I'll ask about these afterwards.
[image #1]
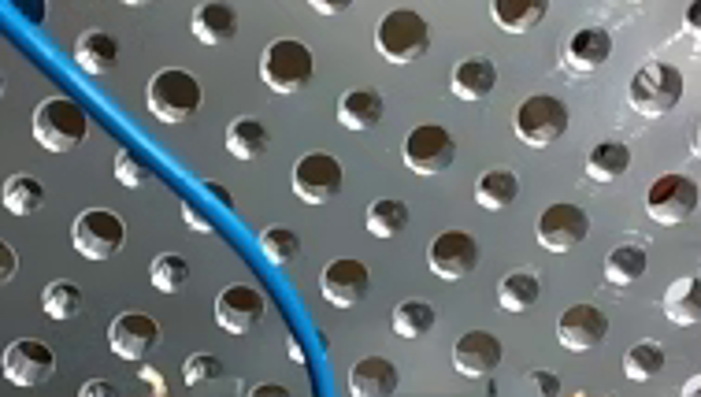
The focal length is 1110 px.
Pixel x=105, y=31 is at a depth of 7.4 inches.
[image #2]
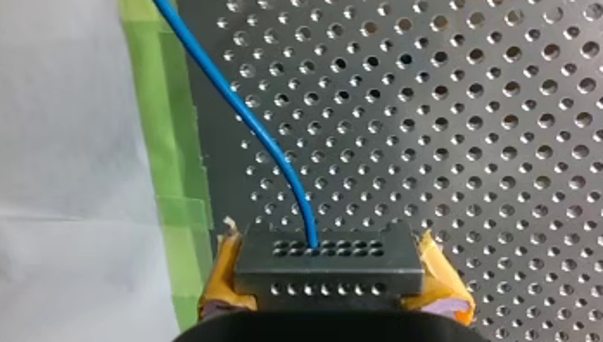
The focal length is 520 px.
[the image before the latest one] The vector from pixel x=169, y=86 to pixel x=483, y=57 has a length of 2.2 inches.
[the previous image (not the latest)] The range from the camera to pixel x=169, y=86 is 7.8 inches.
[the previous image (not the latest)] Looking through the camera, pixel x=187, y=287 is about 7.9 inches away.
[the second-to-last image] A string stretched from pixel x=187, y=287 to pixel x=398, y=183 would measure 1.7 inches.
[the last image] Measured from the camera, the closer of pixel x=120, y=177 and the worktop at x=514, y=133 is the worktop at x=514, y=133.
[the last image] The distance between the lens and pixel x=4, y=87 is 15.8 inches.
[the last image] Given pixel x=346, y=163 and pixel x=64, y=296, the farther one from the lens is pixel x=64, y=296.
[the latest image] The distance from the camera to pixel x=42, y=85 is 15.4 inches.
